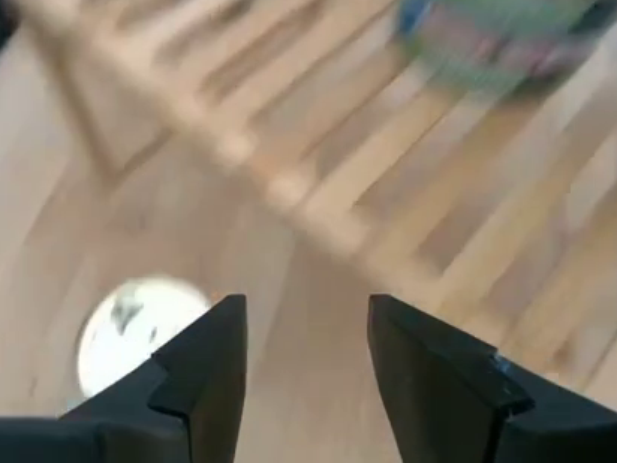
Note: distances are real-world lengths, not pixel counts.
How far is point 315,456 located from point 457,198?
0.188m

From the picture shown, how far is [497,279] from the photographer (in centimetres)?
17.2

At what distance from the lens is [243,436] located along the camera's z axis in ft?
0.955

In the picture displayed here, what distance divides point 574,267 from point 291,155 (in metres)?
0.107

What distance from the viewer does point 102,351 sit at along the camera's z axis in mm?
267

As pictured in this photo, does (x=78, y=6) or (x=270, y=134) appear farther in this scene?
(x=78, y=6)

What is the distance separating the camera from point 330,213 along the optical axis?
0.582 ft

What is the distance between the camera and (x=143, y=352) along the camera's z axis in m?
0.269

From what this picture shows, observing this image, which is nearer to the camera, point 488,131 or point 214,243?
point 488,131

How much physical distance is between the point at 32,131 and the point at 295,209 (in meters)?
0.312

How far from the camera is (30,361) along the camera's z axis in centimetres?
29.5

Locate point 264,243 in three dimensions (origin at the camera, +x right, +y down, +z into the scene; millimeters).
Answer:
(-33, 9, 356)

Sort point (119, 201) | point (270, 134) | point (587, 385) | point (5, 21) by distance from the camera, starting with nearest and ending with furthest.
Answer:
1. point (587, 385)
2. point (270, 134)
3. point (119, 201)
4. point (5, 21)

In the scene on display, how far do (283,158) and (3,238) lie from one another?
259 mm

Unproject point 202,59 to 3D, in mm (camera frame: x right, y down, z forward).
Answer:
(-46, -74, 207)

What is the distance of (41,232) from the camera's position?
338 mm

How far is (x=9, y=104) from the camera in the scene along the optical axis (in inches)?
15.39

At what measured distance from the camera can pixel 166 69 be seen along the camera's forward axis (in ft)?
0.664

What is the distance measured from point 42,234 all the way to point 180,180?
10.9cm

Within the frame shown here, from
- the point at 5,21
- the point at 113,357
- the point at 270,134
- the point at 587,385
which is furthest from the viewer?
the point at 5,21

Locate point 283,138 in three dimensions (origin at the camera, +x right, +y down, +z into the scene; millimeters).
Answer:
(-10, -36, 191)

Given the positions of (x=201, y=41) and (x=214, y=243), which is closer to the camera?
(x=201, y=41)

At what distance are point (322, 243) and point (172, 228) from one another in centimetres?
20.6
